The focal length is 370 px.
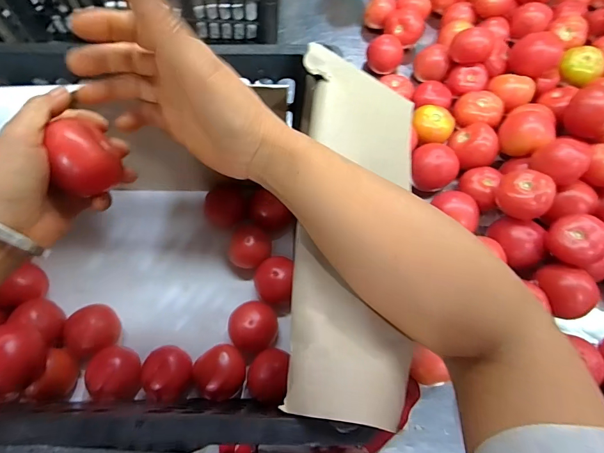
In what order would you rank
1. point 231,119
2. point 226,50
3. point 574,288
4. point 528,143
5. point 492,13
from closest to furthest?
point 231,119 → point 226,50 → point 574,288 → point 528,143 → point 492,13

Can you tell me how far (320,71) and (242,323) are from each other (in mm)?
303

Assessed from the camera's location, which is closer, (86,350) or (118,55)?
(118,55)

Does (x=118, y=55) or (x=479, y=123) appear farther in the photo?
(x=479, y=123)

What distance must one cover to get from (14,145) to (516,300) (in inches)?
12.82

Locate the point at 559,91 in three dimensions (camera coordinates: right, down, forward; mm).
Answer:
(421, -222, 637)

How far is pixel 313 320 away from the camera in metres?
0.244

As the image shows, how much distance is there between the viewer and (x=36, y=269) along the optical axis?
1.560 feet

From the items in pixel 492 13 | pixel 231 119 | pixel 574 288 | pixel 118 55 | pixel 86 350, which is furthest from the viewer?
pixel 492 13

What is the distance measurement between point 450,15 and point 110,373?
0.832m

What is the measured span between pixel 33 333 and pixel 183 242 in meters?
0.214

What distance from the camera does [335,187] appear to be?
0.228 m

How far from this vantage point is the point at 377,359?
24.2cm

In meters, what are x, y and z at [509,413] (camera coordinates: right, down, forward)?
(0.119, 0.108, 0.222)

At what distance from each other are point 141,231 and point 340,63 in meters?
0.384

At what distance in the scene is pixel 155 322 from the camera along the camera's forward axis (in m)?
0.495

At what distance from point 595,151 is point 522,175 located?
0.360 feet

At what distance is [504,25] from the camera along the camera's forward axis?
0.688 meters

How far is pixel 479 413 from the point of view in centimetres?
23.7

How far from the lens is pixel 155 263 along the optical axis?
529 mm

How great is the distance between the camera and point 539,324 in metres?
0.229

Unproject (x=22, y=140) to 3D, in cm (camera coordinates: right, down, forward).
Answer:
(-18.3, -5.6, 22.8)
